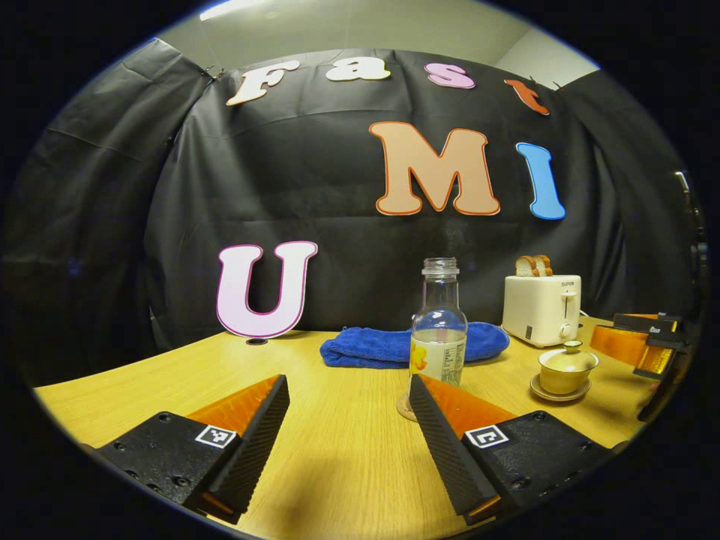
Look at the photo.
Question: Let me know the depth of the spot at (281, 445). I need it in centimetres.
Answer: Depth: 15.8 cm.

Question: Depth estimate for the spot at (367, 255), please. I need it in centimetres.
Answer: Roughly 61.9 cm from the viewpoint.

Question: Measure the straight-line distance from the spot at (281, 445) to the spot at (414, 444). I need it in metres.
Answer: Roughly 0.126 m in a straight line.

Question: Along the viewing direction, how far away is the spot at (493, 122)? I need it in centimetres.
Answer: Its depth is about 57.4 cm.

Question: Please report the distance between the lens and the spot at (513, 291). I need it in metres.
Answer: The camera is 0.503 m from the spot at (513, 291).

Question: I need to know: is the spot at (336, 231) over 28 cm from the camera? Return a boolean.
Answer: true

